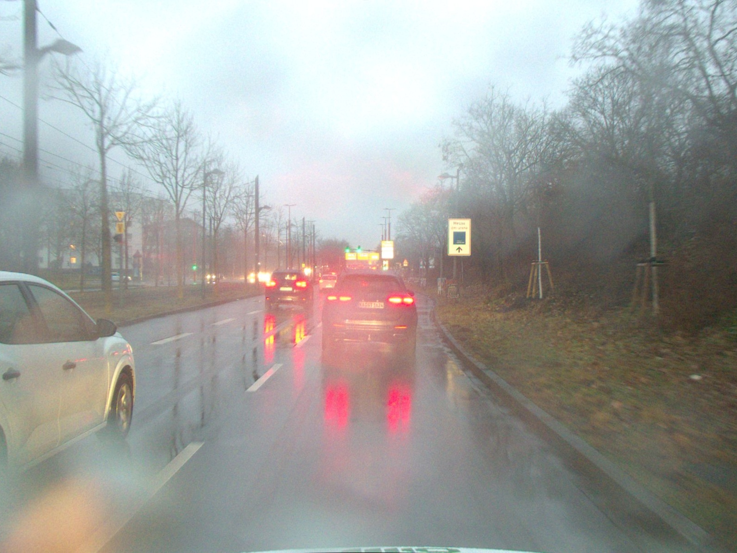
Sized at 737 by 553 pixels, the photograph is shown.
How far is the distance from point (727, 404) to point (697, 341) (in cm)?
413

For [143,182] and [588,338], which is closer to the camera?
[588,338]

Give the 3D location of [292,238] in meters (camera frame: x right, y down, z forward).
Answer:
(-1.40, -0.66, 13.57)

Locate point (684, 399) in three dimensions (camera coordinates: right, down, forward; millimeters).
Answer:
(3641, 1351, 8615)

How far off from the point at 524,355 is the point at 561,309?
747 centimetres

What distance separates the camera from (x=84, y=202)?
2723cm

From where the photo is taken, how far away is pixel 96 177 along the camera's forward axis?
90.1ft

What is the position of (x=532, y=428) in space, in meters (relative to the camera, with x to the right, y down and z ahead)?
(1.65, 1.46, 7.52)

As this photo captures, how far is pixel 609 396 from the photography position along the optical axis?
902 cm

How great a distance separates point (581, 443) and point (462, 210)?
3004 centimetres

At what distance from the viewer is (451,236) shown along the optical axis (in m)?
36.4

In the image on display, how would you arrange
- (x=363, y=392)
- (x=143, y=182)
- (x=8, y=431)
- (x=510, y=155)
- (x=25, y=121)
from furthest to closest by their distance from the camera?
1. (x=510, y=155)
2. (x=143, y=182)
3. (x=25, y=121)
4. (x=363, y=392)
5. (x=8, y=431)

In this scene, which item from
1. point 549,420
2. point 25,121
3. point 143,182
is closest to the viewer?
point 549,420

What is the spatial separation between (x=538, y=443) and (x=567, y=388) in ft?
8.16

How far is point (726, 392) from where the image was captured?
856 cm

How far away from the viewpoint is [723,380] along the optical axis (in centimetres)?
937

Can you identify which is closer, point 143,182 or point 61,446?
point 61,446

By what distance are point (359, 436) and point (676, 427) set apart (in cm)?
721

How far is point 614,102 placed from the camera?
51.0 ft

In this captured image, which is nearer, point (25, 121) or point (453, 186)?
point (25, 121)

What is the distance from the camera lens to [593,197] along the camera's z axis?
29.3m

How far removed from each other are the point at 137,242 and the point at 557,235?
714 inches

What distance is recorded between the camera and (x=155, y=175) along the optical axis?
27897mm
